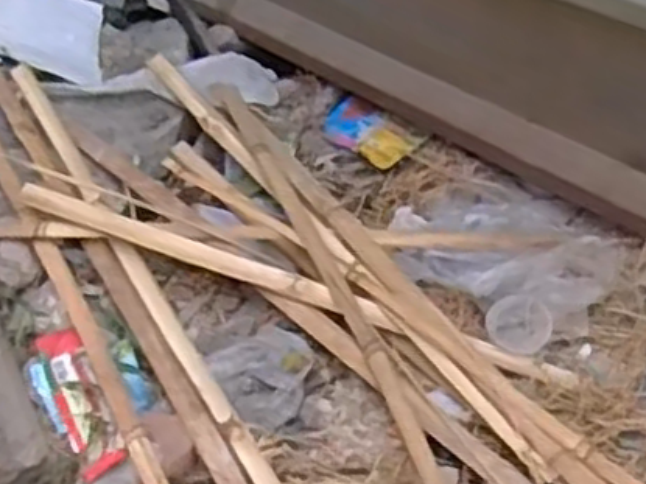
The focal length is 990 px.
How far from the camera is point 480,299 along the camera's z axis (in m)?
1.082

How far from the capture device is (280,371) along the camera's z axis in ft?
3.461

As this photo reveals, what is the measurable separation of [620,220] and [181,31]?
2.359 ft

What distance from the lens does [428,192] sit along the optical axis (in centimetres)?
125.7

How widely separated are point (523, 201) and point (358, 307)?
0.283 metres

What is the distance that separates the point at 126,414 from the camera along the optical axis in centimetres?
102.7

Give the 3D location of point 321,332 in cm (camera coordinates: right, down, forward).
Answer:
(-0.1, 10.0, 110.3)

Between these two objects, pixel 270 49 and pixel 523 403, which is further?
pixel 270 49

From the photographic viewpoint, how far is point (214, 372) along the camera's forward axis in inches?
42.75

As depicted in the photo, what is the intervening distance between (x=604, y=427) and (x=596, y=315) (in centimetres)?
14.8

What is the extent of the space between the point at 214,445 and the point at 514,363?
1.047 feet

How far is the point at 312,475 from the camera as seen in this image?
99.5cm

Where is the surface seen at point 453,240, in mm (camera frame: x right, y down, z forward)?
(157, -2, 1180)

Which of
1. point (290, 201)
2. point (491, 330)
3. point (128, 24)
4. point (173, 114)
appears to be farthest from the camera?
point (128, 24)

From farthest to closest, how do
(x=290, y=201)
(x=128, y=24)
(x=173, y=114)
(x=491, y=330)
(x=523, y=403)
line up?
1. (x=128, y=24)
2. (x=173, y=114)
3. (x=290, y=201)
4. (x=491, y=330)
5. (x=523, y=403)

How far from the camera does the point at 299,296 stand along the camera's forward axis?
1106 mm

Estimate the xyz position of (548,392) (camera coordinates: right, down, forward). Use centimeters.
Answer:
(23.2, 15.5, 100.6)

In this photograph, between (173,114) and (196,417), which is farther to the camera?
(173,114)

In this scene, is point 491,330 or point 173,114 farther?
point 173,114

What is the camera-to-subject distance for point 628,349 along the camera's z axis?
3.443ft

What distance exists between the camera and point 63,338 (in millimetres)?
1090

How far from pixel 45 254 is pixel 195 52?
437 mm

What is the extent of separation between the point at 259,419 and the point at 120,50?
664mm
